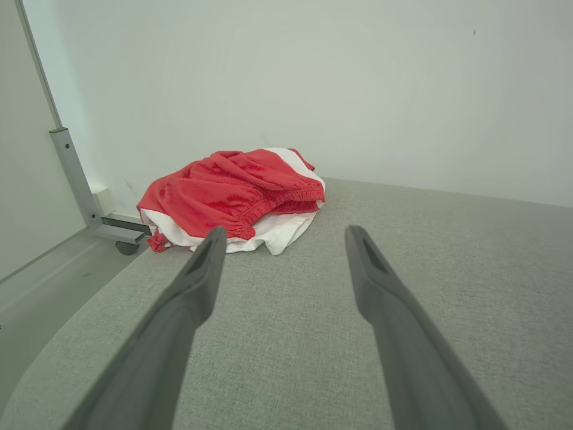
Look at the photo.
### Report the depth value at the caster @ (126, 246). (Unit: cm)
83.5 centimeters.

### Which has more distance from the camera: the spot at pixel (219, 168) or the spot at pixel (124, 116)?
The spot at pixel (124, 116).

### Which is the closer of the two, the spot at pixel (54, 407) or the floor @ (22, 303)?
The spot at pixel (54, 407).

### Is the spot at pixel (112, 315) farther from the camera than the metal post @ (74, 179), or is it the other way around?
The metal post @ (74, 179).

### Determine the distance from the caster @ (126, 246) to the floor @ (22, 303). (Unit: cm)
27.7 centimeters.

### Where along the depth axis is the spot at pixel (80, 283), counting from the camera? (Unit: cm)
75.4 centimeters.

### How far is the spot at pixel (236, 178) from where the picture was taken? (Unit: cm)
38.3 centimeters.

